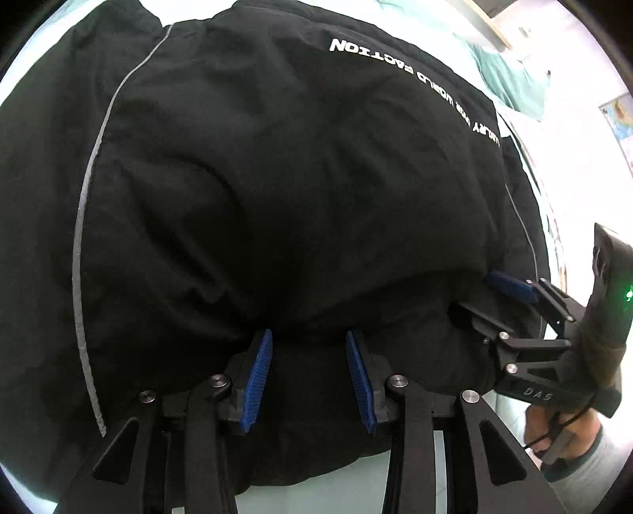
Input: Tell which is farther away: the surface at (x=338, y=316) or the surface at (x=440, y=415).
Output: the surface at (x=338, y=316)
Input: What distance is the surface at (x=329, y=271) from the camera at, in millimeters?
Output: 106 millimeters
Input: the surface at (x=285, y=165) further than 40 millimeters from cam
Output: yep
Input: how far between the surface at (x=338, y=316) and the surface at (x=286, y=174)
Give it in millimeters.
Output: 69 millimeters
